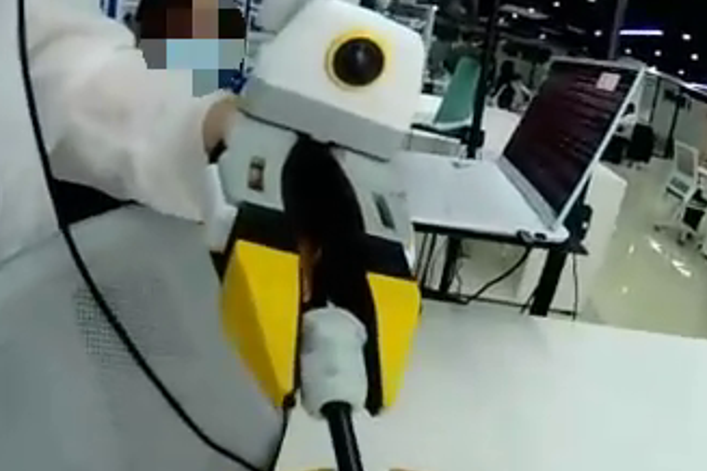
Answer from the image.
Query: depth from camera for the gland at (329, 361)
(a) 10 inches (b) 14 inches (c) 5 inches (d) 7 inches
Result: (c)
